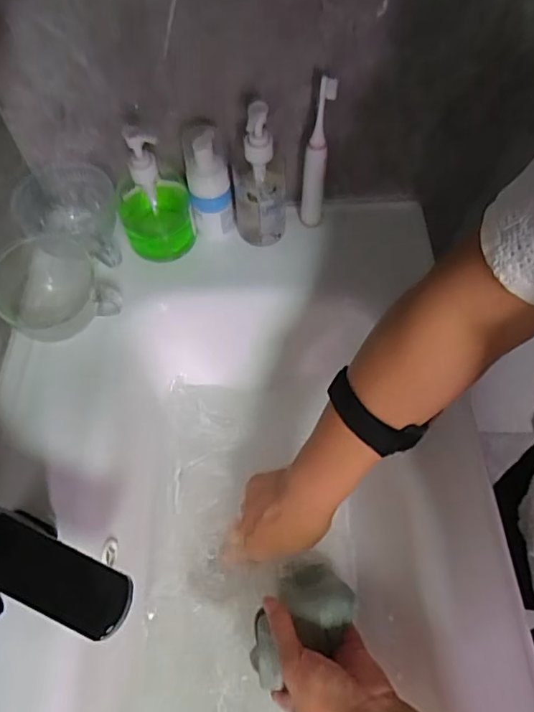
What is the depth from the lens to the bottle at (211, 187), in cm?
59.8
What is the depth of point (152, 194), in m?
0.55
